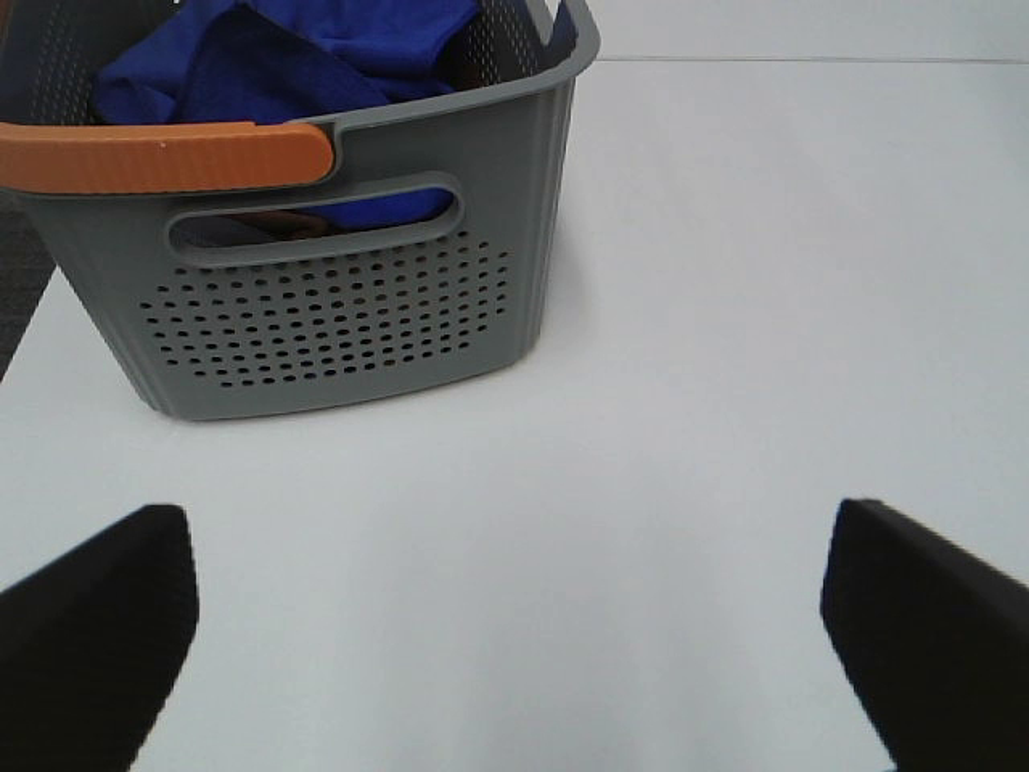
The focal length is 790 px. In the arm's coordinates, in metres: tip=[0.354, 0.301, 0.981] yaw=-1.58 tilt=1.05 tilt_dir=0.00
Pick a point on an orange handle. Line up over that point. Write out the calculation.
Orange handle: at (163, 156)
Spot straight below the gripper: below the picture
Error right in the picture ≈ -0.125 m
Error up in the picture ≈ 0.187 m
Picture right, in the arm's axes = (cos(yaw), sin(yaw)) = (cos(-1.58), sin(-1.58)) = (-0.009, -1.000)
Picture up, in the arm's axes = (-sin(yaw), cos(yaw)) = (1.000, -0.009)
Move = error right · picture right + error up · picture up = -0.125 · (-0.009, -1.000) + 0.187 · (1.000, -0.009) = (0.188, 0.123) m
New position = tip + move = (0.354, 0.301) + (0.188, 0.123) = (0.542, 0.424) m
Distance to move = √(0.188² + 0.123²) = 0.225 m
Lined up before moving (within 0.02 m)? 0.225 ≥ 0.02, so no
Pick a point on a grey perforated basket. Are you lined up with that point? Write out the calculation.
Grey perforated basket: at (340, 307)
Spot straight below the gripper: below the picture
Error right in the picture ≈ -0.079 m
Error up in the picture ≈ 0.202 m
Picture right, in the arm's axes = (cos(yaw), sin(yaw)) = (cos(-1.58), sin(-1.58)) = (-0.009, -1.000)
Picture up, in the arm's axes = (-sin(yaw), cos(yaw)) = (1.000, -0.009)
Move = error right · picture right + error up · picture up = -0.079 · (-0.009, -1.000) + 0.202 · (1.000, -0.009) = (0.203, 0.077) m
New position = tip + move = (0.354, 0.301) + (0.203, 0.077) = (0.557, 0.378) m
Distance to move = √(0.203² + 0.077²) = 0.217 m
Lined up (within 0.02 m)? 0.217 ≥ 0.02, so no
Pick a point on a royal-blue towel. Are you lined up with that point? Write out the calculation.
Royal-blue towel: at (307, 55)
Spot straight below the gripper: below the picture
Error right in the picture ≈ -0.110 m
Error up in the picture ≈ 0.356 m
Picture right, in the arm's axes = (cos(yaw), sin(yaw)) = (cos(-1.58), sin(-1.58)) = (-0.009, -1.000)
Picture up, in the arm's axes = (-sin(yaw), cos(yaw)) = (1.000, -0.009)
Move = error right · picture right + error up · picture up = -0.110 · (-0.009, -1.000) + 0.356 · (1.000, -0.009) = (0.357, 0.107) m
New position = tip + move = (0.354, 0.301) + (0.357, 0.107) = (0.711, 0.408) m
Distance to move = √(0.357² + 0.107²) = 0.373 m
Lined up (within 0.02 m)? 0.373 ≥ 0.02, so no
